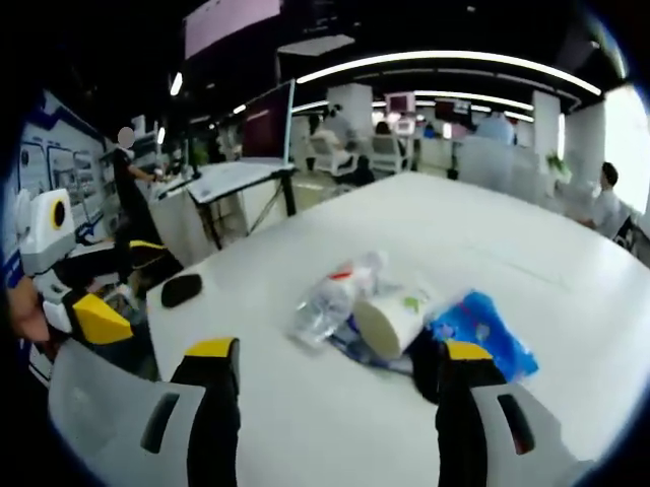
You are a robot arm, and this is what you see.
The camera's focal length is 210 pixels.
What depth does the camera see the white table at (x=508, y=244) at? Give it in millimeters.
Approximately 403 mm.

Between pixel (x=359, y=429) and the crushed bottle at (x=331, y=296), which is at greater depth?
It's the crushed bottle at (x=331, y=296).

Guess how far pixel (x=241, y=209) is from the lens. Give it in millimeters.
I'd estimate 1753 mm.

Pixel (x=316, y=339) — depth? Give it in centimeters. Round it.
Looks like 24 cm.

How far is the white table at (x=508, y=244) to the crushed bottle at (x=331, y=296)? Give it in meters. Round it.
Roughly 0.46 m in a straight line.

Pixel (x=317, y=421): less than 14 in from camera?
yes

